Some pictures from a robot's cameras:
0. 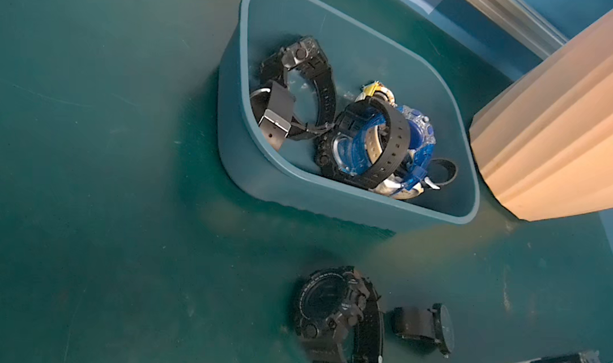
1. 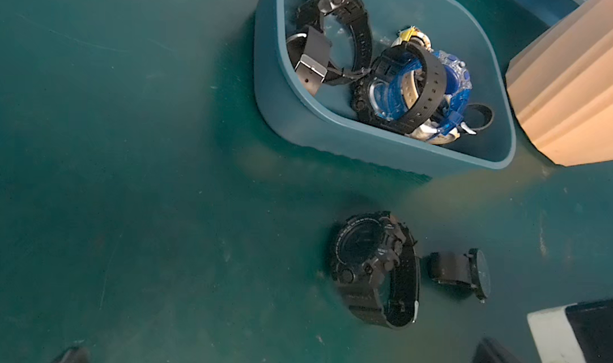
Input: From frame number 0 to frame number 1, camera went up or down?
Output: Down
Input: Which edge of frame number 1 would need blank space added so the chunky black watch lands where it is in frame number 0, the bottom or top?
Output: Top
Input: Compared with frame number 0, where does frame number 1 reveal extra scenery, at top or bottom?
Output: Bottom
